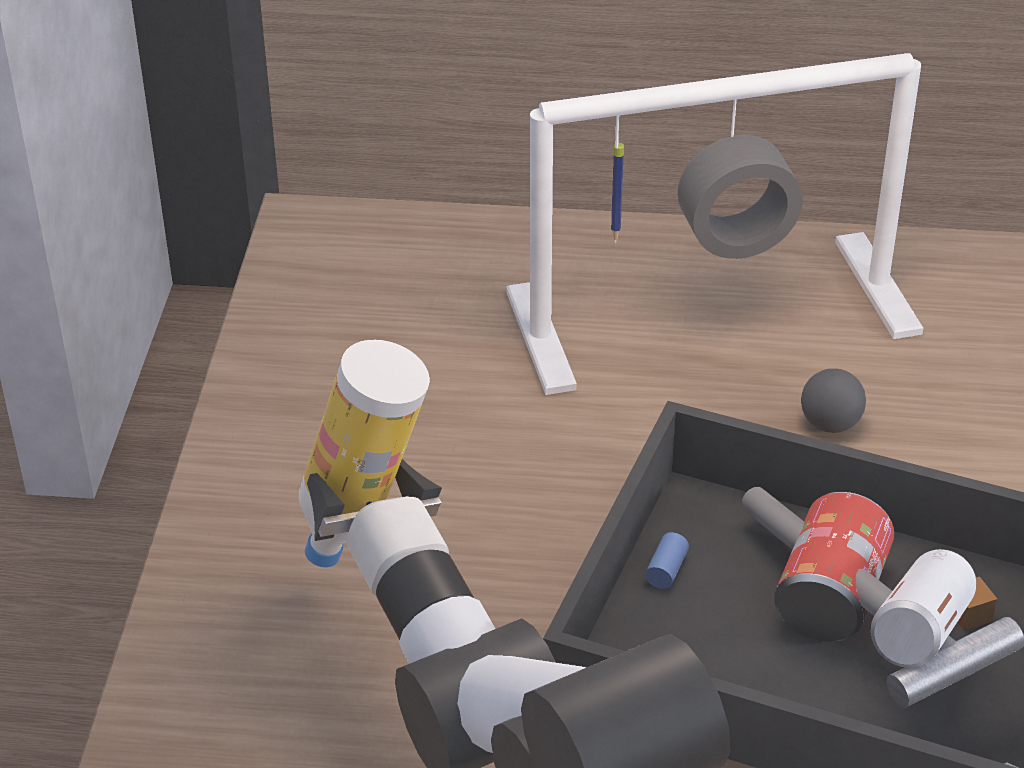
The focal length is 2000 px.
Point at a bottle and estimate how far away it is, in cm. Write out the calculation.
Location: (363, 433)
Opposite edges: (315, 441), (397, 468)
Span in pixels = sqrt((397 - 315)**2 + (468 - 441)**2) = 86 px
True span ~ 6.7 cm
Depth = focal length * true span / span in pixels = 2000 * 6.7 / 86 = 155.8 cm
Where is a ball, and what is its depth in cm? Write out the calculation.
Location: (833, 400)
Opposite edges: (811, 423), (855, 378)
Span in pixels = sqrt((855 - 811)**2 + (423 - 378)**2) = 63 px
True span ~ 5.7 cm
Depth = focal length * true span / span in pixels = 2000 * 5.7 / 63 = 181.0 cm
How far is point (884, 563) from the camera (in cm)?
165.6
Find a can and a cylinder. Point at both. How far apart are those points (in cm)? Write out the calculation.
Can: at (833, 566), depth ~ 160.2 cm
Cylinder: at (667, 560), depth ~ 167.7 cm
Offset across the image ~ 12.7 cm
Depth offset = 167.7 - 160.2 = 7.5 cm
Total distance = sqrt(offset across the image**2 + depth offset**2) = sqrt(12.7**2 + 7.5**2) = 14.7 cm
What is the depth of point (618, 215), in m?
1.859
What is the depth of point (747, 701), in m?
1.502
